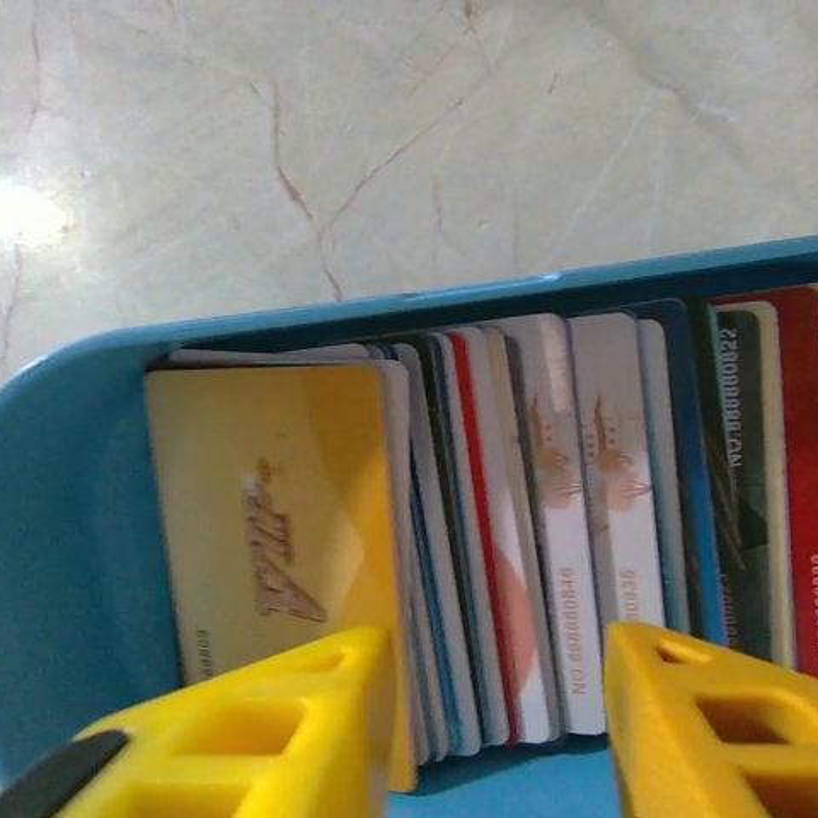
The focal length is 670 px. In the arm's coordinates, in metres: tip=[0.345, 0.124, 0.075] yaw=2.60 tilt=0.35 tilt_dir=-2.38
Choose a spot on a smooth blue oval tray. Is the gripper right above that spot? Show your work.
Smooth blue oval tray: at (40, 529)
Going straight down, the gripper lands at: (480, 567)
Gap right in the picture ~ -0.085 m
Gap up in the picture ~ 0.009 m
Picture right, in the arm's axes = (cos(yaw), sin(yaw)) = (cos(2.60), sin(2.60)) = (-0.857, 0.516)
Picture up, in the arm's axes = (-sin(yaw), cos(yaw)) = (-0.516, -0.857)
Move = gap right * picture right + gap up * picture up = -0.085 * (-0.857, 0.516) + 0.009 * (-0.516, -0.857) = (0.068, -0.052) m
Target = tip + move = (0.345, 0.124) + (0.068, -0.052) = (0.413, 0.072) m
Length of the move = sqrt(0.068**2 + (-0.052)**2) = 0.086 m
Lined up (within 0.02 m)? 0.086 >= 0.02, so no
